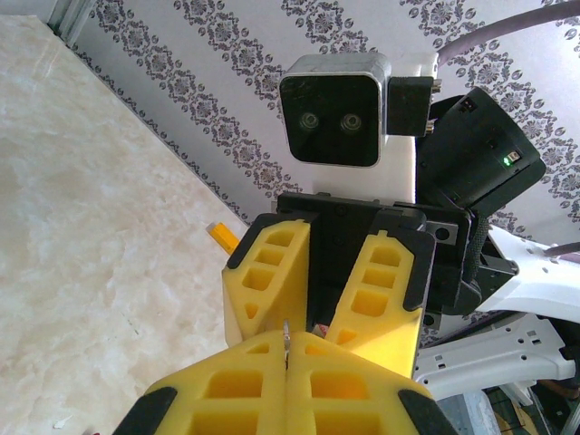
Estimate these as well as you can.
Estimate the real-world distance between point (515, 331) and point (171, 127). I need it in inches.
26.4

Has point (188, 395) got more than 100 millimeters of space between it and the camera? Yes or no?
No

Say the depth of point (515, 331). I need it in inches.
16.1

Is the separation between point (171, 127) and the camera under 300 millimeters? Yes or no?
No

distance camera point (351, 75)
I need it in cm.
13.5

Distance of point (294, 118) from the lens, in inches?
6.2

